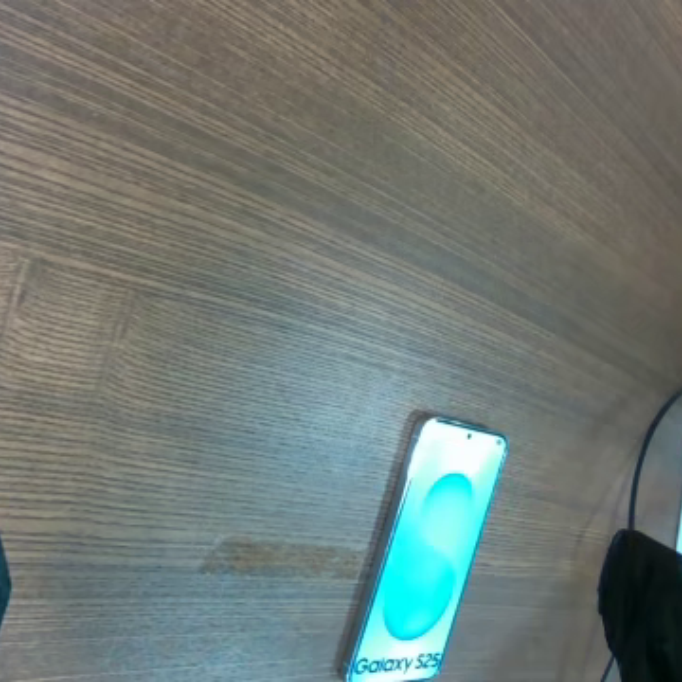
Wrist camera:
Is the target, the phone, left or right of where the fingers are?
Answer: Right.
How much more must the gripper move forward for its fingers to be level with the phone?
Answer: 19.5 cm.
